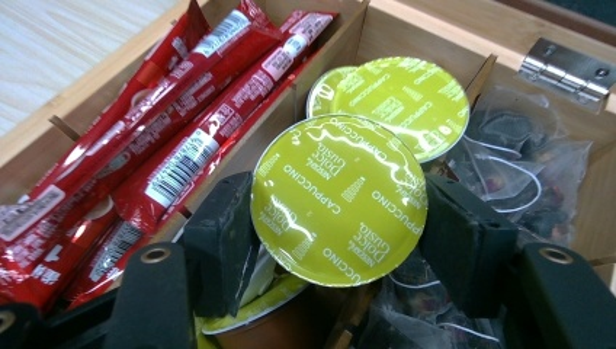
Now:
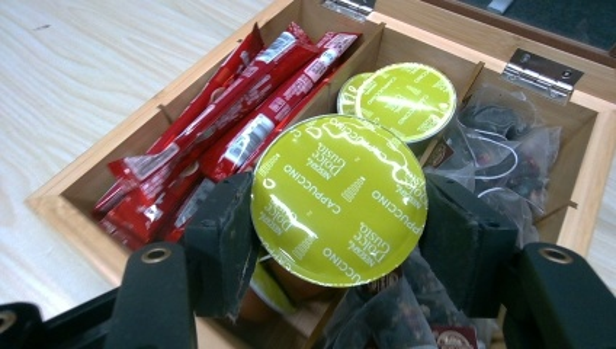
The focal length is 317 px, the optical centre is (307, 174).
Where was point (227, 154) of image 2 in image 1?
[150, 190]
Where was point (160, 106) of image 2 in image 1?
[54, 119]
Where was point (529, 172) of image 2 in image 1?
[551, 201]
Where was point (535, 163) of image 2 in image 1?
[558, 189]
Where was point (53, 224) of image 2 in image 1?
out of view
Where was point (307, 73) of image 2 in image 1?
[265, 68]
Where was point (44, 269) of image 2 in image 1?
out of view
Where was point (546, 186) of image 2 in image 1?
[574, 221]
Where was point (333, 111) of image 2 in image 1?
[302, 117]
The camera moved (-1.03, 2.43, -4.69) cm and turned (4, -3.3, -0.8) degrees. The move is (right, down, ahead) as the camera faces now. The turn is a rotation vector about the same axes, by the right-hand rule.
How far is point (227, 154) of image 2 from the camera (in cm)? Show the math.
In image 1: (150, 190)
Lens distortion: small
Without the rotation = (150, 190) rotated by (-4, 3.3, 0.8) degrees = (171, 210)
Parallax in x = 171 - 227 = -56 px
Pixels from centre = 171 - 307 = -136 px
Depth = (focal length * move right - pixels from centre * move ahead) / parallax = (317 * (-1.03) - (-136) * (-4.69)) / (-56) = (-326.51 - 637.84) / (-56) = -964.35 / (-56) = 17.2 cm
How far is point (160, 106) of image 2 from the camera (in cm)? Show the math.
In image 1: (54, 119)
Lens distortion: small
Without the rotation = (54, 119) rotated by (-4, 3.3, 0.8) degrees = (85, 140)
Parallax in x = 85 - 160 = -75 px
Pixels from centre = 85 - 307 = -222 px
Depth = (focal length * move right - pixels from centre * move ahead) / parallax = (317 * (-1.03) - (-222) * (-4.69)) / (-75) = (-326.51 - 1041.18) / (-75) = -1367.69 / (-75) = 18.2 cm
